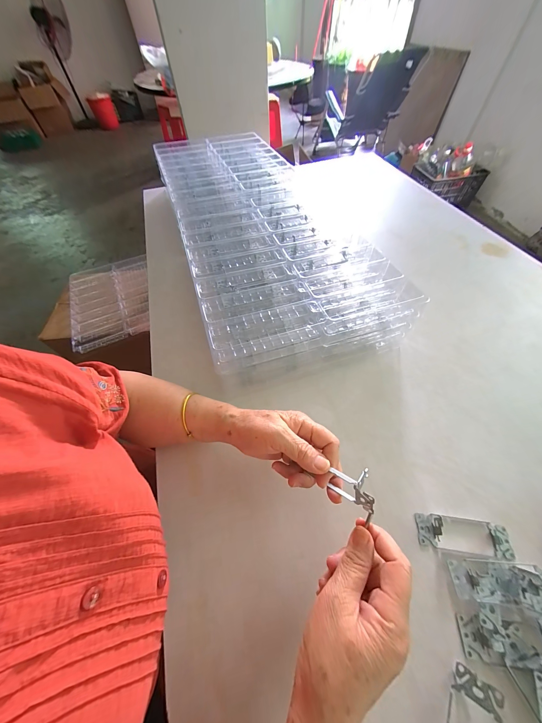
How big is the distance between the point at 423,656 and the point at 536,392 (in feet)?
1.304

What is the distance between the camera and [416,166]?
1786mm

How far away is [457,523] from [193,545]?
33.3 cm

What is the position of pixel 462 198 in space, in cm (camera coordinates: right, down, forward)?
(142.4, -121.1, 178.6)

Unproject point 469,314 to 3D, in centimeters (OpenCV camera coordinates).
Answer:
(40.2, -9.5, 48.8)

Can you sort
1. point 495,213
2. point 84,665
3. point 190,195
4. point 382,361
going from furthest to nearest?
point 495,213 > point 190,195 > point 382,361 > point 84,665

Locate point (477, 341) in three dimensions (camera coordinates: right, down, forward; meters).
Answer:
(0.387, -0.038, 0.451)

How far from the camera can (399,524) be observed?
0.995ft

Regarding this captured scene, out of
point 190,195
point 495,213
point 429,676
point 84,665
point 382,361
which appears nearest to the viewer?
point 84,665

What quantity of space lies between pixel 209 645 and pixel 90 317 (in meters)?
0.955

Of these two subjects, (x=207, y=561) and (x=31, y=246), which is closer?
(x=207, y=561)

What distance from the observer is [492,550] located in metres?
0.285

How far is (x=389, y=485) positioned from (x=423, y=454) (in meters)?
0.073

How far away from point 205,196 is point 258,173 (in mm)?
191

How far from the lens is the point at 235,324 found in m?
0.379

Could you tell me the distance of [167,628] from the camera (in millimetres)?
257

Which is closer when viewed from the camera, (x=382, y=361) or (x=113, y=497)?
(x=113, y=497)

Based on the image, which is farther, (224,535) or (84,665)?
(224,535)

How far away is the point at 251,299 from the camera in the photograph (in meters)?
0.406

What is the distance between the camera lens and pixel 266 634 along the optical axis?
0.856 ft

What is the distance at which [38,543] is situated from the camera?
16.8 centimetres

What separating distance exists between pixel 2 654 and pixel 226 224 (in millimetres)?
602

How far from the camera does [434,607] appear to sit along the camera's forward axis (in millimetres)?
265
